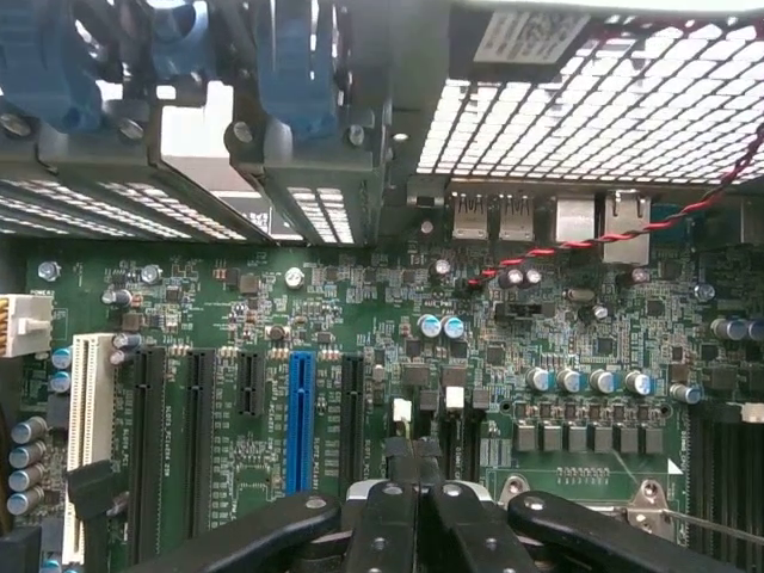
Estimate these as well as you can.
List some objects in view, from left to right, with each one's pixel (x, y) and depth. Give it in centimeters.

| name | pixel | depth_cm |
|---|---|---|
| cylindrical capacitor | [18, 504] | 18.1 |
| cylindrical capacitor | [20, 480] | 18.1 |
| cylindrical capacitor | [20, 457] | 18.2 |
| cylindrical capacitor | [32, 429] | 18.3 |
| blue plastic latch | [48, 69] | 7.2 |
| white expansion slot | [91, 416] | 17.6 |
| black expansion slot | [148, 364] | 18.3 |
| black memory slot | [201, 363] | 18.3 |
| blue plastic latch | [297, 87] | 7.5 |
| blue expansion slot | [302, 364] | 18.5 |
| black expansion slot | [352, 399] | 18.4 |
| cylindrical capacitor | [429, 326] | 18.6 |
| cylindrical capacitor | [454, 328] | 18.6 |
| cylindrical capacitor | [537, 379] | 18.6 |
| cylindrical capacitor | [568, 380] | 18.7 |
| cylindrical capacitor | [602, 381] | 18.6 |
| cylindrical capacitor | [636, 382] | 18.7 |
| cylindrical capacitor | [683, 393] | 18.9 |
| cylindrical capacitor | [722, 328] | 19.1 |

